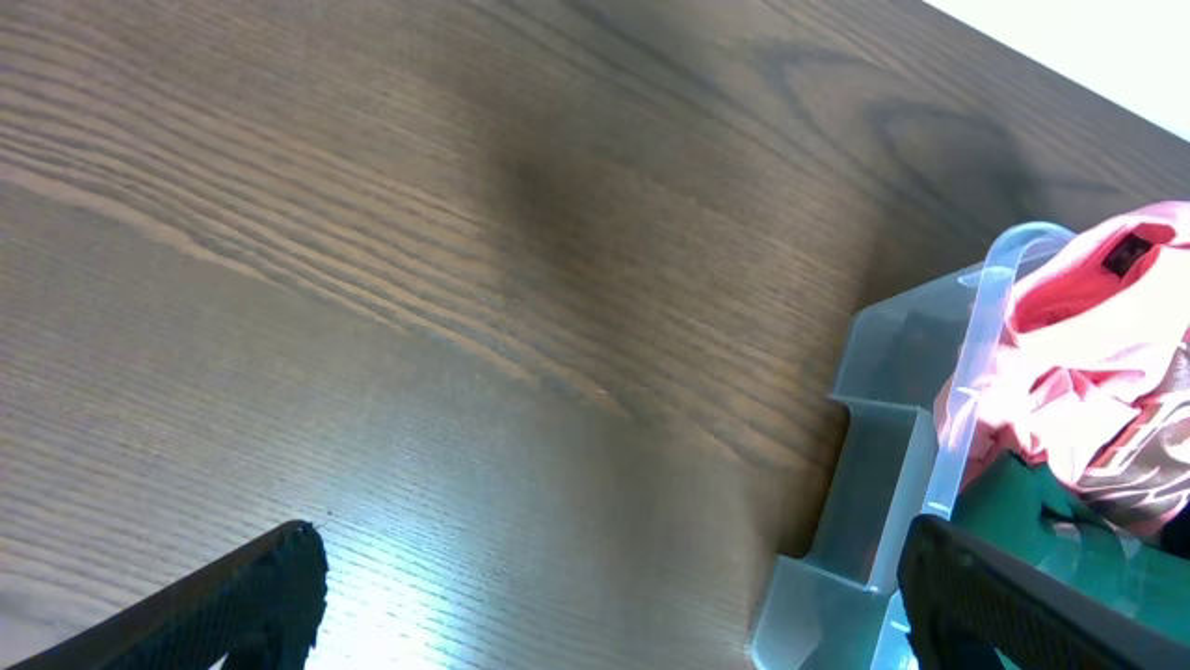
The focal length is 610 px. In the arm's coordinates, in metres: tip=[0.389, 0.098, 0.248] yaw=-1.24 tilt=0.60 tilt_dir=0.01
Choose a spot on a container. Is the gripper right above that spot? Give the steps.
Container: at (832, 624)
Where the gripper would land: (500, 445)
Gap right in the picture ≈ 0.168 m
Gap up in the picture ≈ -0.088 m
Picture right, in the arm's axes = (cos(yaw), sin(yaw)) = (cos(-1.24), sin(-1.24)) = (0.325, -0.946)
Picture up, in the arm's axes = (-sin(yaw), cos(yaw)) = (0.946, 0.325)
Move = gap right × picture right + gap up × picture up = 0.168 × (0.325, -0.946) + (-0.088) × (0.946, 0.325) = (-0.029, -0.188) m
Target = tip + move = (0.389, 0.098) + (-0.029, -0.188) = (0.360, -0.090) m
Length of the move = √((-0.029)² + (-0.188)²) = 0.190 m
Lined up (within 0.02 m)? 0.190 ≥ 0.02, so no
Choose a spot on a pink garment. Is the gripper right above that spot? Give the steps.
Pink garment: at (1097, 326)
Where the gripper would land: (500, 445)
Gap right in the picture ≈ 0.230 m
Gap up in the picture ≈ 0.056 m
Picture right, in the arm's axes = (cos(yaw), sin(yaw)) = (cos(-1.24), sin(-1.24)) = (0.325, -0.946)
Picture up, in the arm's axes = (-sin(yaw), cos(yaw)) = (0.946, 0.325)
Move = gap right × picture right + gap up × picture up = 0.230 × (0.325, -0.946) + 0.056 × (0.946, 0.325) = (0.128, -0.199) m
Target = tip + move = (0.389, 0.098) + (0.128, -0.199) = (0.517, -0.101) m
Length of the move = √(0.128² + (-0.199)²) = 0.237 m
Lined up (within 0.02 m)? 0.237 ≥ 0.02, so no
